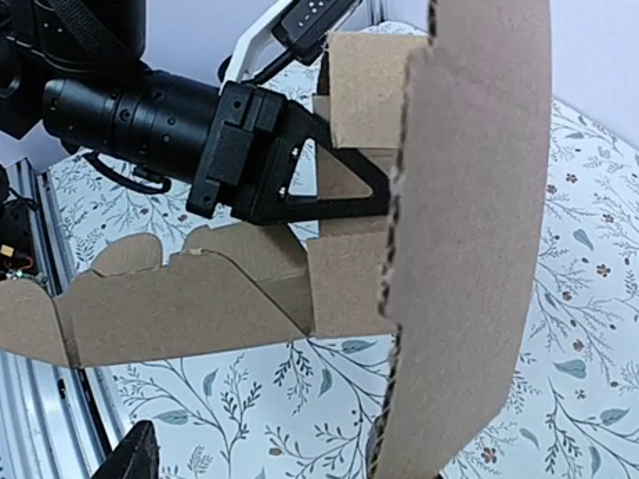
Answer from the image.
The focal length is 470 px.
Measured left/right from the fingertips, the box near (338, 290) sits 2.7 centimeters to the right.
The box near (338, 290) lies ahead of the gripper tips, along the gripper axis, by 6.6 centimeters.
